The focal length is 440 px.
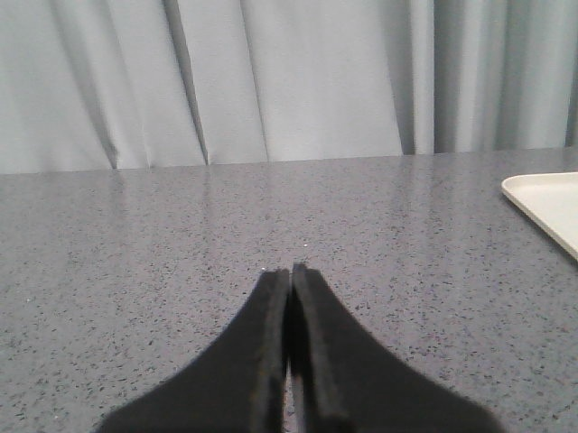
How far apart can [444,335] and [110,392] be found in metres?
0.180

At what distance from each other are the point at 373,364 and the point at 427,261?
0.272 m

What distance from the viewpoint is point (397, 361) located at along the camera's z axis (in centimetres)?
7.3

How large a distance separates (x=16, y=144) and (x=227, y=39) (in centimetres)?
34.6

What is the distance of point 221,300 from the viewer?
30.0cm

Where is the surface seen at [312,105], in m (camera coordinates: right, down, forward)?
(0.030, -0.125, 0.605)

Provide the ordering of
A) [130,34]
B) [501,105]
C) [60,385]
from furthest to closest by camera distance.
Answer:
[501,105] → [130,34] → [60,385]

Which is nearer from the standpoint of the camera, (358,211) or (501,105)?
(358,211)

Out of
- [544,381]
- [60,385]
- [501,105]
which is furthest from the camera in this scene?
[501,105]

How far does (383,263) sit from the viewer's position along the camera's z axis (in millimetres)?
331

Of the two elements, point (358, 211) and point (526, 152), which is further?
point (526, 152)

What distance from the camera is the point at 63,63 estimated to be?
1.964ft

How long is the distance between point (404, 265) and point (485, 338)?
8.9 cm

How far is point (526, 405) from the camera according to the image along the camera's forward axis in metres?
0.200

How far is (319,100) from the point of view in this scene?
60.1 centimetres

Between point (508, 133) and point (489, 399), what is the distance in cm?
51.1

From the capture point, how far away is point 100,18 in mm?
574

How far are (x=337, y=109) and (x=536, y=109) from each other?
264 mm

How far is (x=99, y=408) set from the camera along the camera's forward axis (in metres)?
0.217

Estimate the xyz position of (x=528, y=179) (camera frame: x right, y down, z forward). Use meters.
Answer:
(0.241, -0.017, 0.450)

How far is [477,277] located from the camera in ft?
0.995

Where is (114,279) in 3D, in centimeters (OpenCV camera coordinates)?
(-13.4, 6.3, 33.9)

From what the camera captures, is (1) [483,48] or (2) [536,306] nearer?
(2) [536,306]
